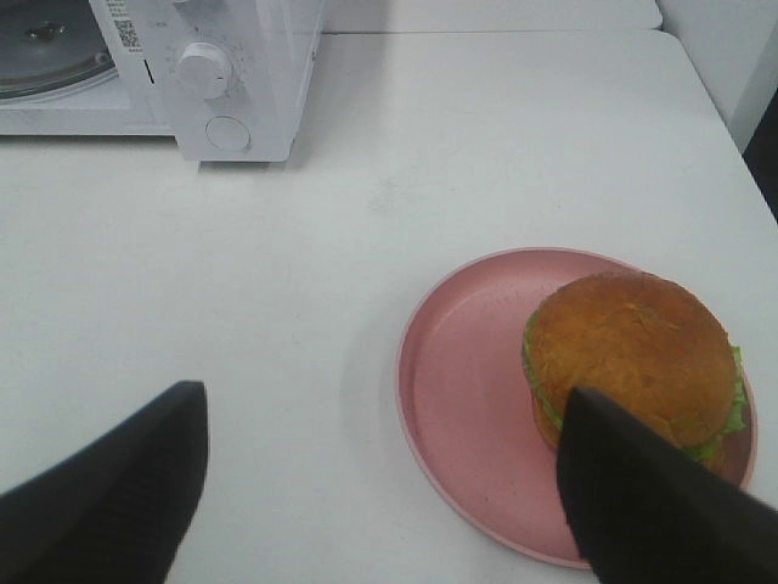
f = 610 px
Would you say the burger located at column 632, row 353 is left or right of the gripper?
right

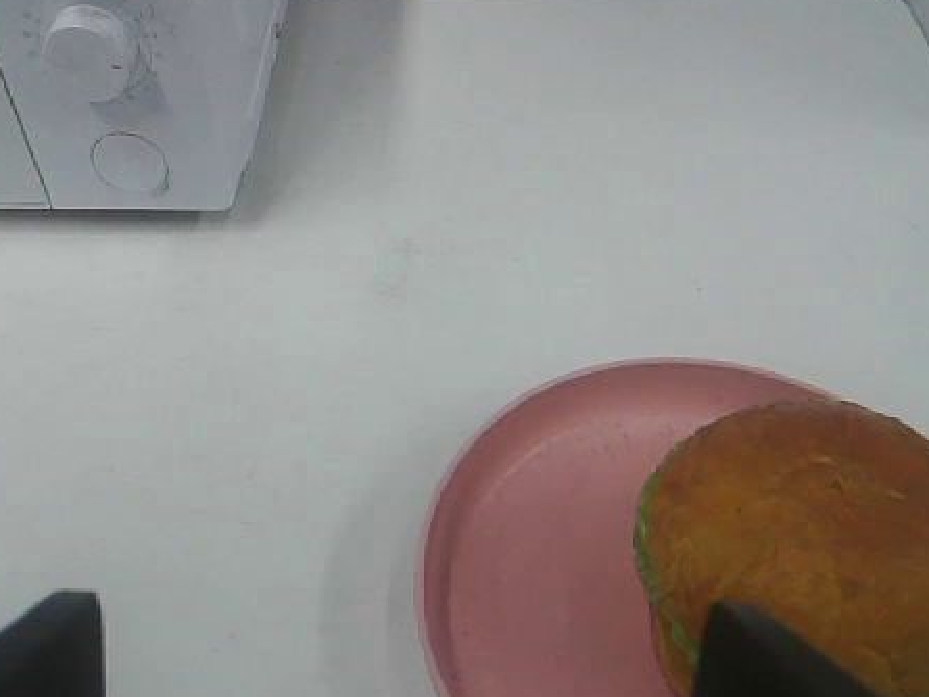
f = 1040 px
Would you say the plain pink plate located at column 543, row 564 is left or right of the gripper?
right

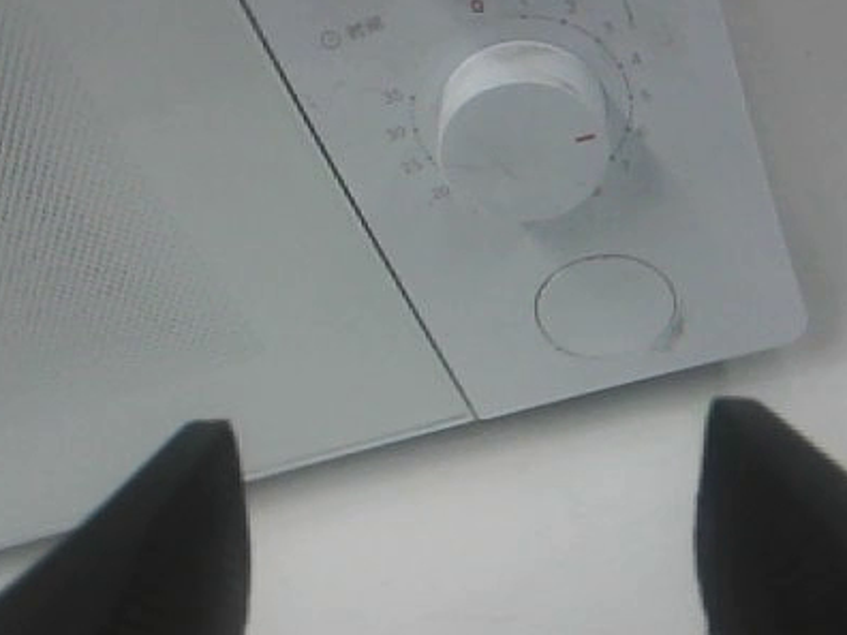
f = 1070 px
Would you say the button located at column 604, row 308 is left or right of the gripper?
right

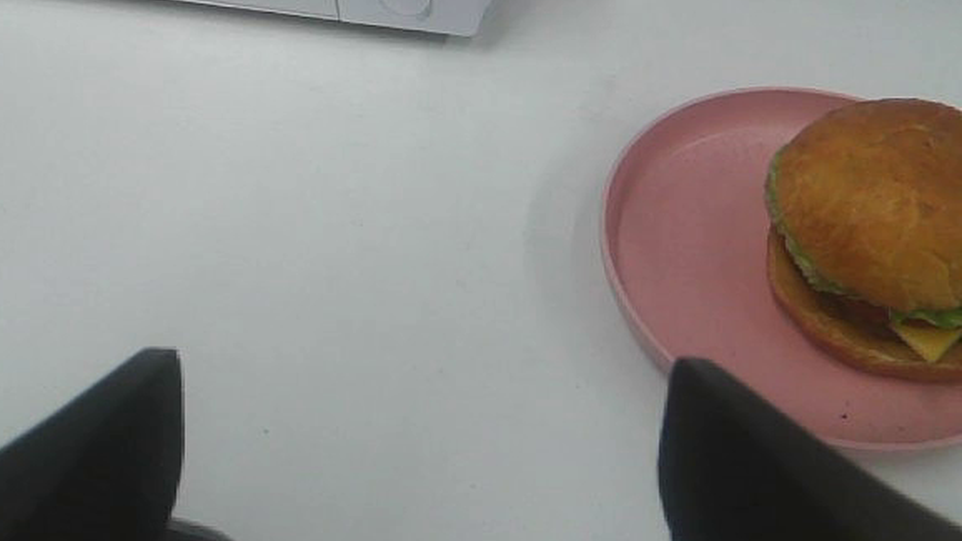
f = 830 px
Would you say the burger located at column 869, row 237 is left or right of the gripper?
right

